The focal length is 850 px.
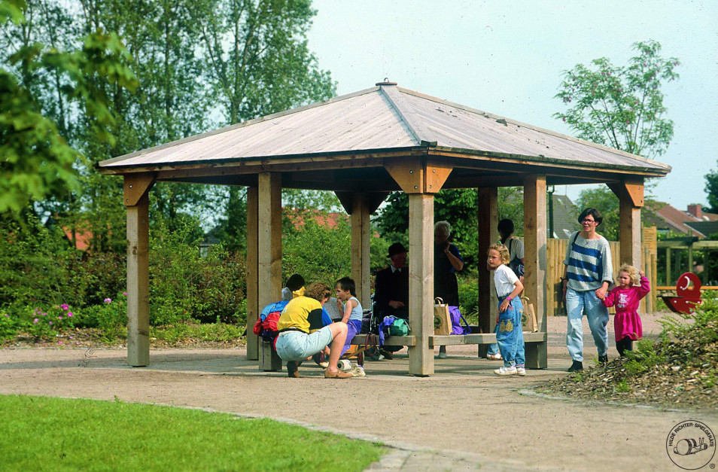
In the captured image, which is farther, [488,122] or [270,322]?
[488,122]

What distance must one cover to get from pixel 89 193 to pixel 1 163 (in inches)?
981

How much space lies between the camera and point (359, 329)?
37.4 ft

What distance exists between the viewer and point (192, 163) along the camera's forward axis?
1166 centimetres

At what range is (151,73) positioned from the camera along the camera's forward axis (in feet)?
114

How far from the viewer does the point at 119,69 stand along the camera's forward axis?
15.0ft

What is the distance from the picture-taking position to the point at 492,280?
13.7 metres

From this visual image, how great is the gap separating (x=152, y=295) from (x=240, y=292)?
8.91ft

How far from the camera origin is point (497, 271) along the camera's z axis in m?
10.5

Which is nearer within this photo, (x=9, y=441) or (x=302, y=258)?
(x=9, y=441)

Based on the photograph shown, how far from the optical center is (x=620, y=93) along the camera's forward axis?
32.4 m

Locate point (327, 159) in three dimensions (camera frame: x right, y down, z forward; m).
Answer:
(-0.38, -0.95, 10.49)

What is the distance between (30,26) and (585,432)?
3292cm

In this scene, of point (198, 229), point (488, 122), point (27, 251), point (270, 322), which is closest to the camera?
point (270, 322)

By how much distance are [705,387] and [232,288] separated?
1516cm

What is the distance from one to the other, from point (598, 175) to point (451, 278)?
271 cm

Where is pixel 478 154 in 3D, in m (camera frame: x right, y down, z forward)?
(1.44, -0.98, 10.31)

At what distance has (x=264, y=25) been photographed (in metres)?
37.6

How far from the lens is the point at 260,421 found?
23.3 ft

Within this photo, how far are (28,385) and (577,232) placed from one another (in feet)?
23.3

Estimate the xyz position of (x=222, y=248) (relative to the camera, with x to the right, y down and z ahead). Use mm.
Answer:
(-3388, 317, 21125)

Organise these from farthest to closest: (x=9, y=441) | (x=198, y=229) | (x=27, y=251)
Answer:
(x=198, y=229)
(x=27, y=251)
(x=9, y=441)

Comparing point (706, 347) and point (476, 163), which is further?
point (476, 163)
